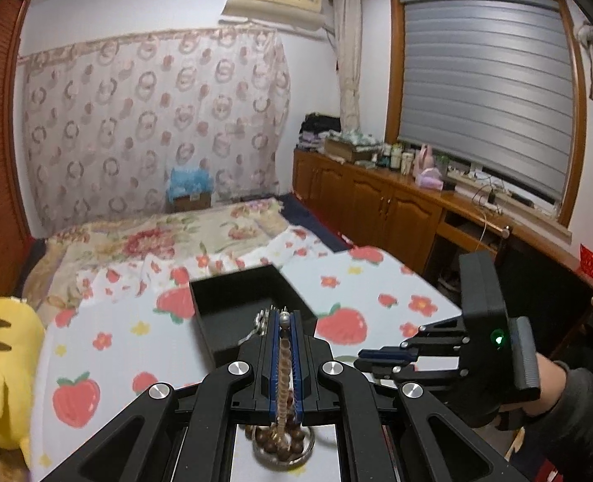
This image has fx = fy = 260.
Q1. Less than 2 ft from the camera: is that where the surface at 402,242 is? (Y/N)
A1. N

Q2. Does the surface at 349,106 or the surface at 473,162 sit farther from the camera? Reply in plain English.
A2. Of the surface at 349,106 and the surface at 473,162, the one farther from the camera is the surface at 349,106.

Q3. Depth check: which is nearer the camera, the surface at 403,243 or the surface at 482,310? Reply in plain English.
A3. The nearer to the camera, of the surface at 403,243 and the surface at 482,310, is the surface at 482,310.

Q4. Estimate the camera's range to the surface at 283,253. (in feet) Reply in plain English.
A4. By my estimate, the surface at 283,253 is 3 ft from the camera.

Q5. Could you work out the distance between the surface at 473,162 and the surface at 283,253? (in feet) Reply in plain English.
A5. The surface at 473,162 and the surface at 283,253 are 5 ft apart.

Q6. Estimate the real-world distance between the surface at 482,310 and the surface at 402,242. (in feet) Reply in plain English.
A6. distance from the surface at 482,310 to the surface at 402,242 is roughly 5 ft

